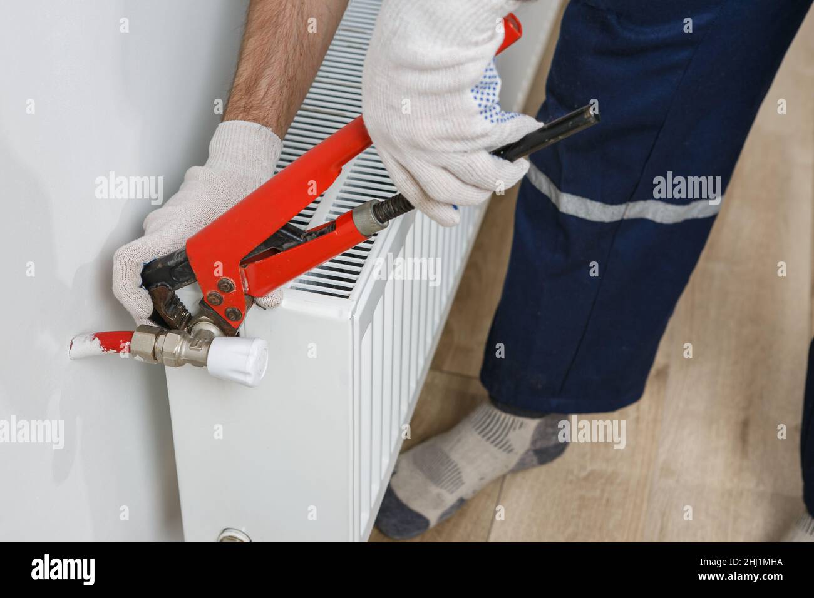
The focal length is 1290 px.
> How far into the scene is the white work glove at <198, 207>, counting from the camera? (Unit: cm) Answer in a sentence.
The distance between the lens and the white work glove at <198, 207> is 104.2 cm.
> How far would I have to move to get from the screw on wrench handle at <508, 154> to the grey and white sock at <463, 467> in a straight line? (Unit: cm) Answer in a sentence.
The screw on wrench handle at <508, 154> and the grey and white sock at <463, 467> are 65.7 cm apart.
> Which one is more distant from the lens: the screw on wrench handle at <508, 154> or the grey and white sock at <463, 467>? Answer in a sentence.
Looking at the screw on wrench handle at <508, 154> and the grey and white sock at <463, 467>, the one further back is the grey and white sock.
